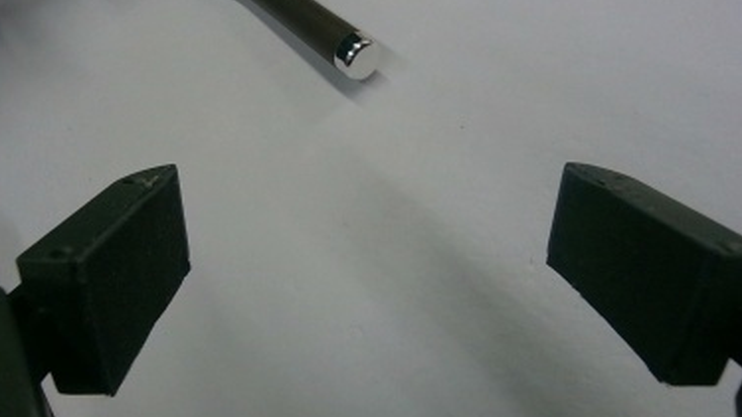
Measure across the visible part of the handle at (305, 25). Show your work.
Real size ~ 1.7 cm
Opposite edges: (297, 36), (320, 6)
Apparent size = sqrt((320 - 297)**2 + (36 - 6)**2) = 38 px
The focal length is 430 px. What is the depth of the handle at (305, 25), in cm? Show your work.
Distance from the camera = focal length * real size / apparent size = 430 * 1.7 / 38 = 19.2 cm
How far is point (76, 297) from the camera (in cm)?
6.2
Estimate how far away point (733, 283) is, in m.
0.064
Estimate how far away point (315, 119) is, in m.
0.192
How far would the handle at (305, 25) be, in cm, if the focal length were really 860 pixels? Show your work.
Distance from the camera = focal length * real size / apparent size = 860 * 1.7 / 38 = 38.5 cm
